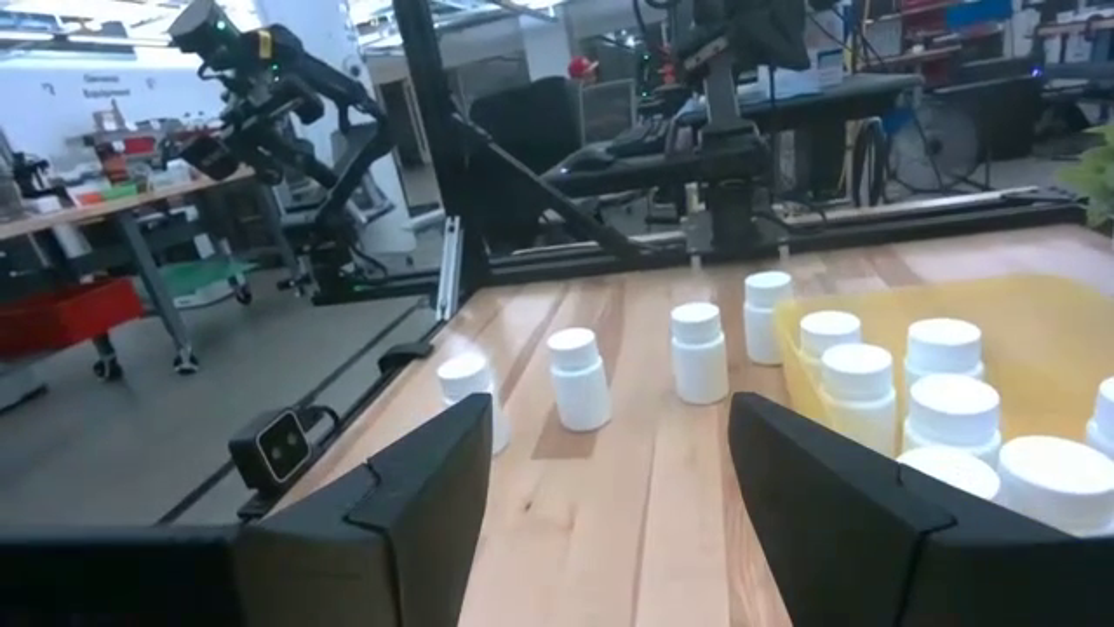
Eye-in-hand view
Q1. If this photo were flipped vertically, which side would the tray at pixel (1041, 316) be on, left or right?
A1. right

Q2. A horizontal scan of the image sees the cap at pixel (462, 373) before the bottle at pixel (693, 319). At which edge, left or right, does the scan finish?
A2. right

